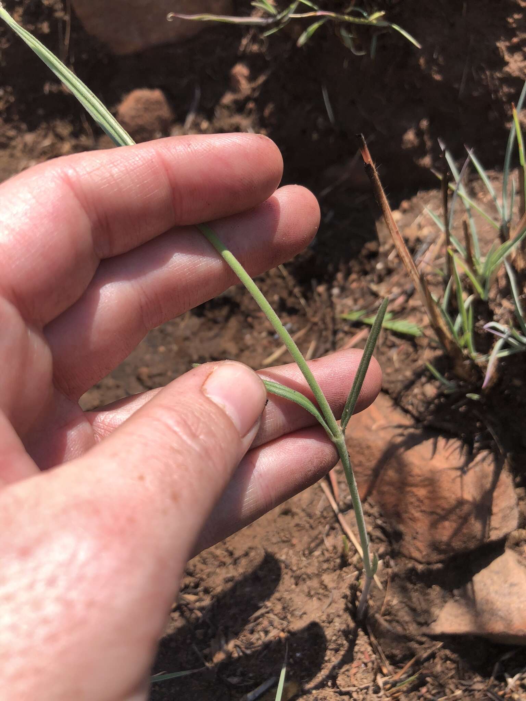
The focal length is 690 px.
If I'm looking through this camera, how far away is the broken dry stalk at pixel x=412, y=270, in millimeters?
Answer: About 184 mm
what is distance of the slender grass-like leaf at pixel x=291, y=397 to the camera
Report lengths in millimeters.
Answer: About 177 mm
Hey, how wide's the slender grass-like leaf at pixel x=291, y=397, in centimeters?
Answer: About 0.3 cm
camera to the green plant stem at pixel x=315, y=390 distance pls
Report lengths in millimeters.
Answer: About 175 mm
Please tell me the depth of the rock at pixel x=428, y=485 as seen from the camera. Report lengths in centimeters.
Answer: About 20.6 cm
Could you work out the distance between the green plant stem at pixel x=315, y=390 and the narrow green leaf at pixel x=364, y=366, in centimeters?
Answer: About 1.5 cm
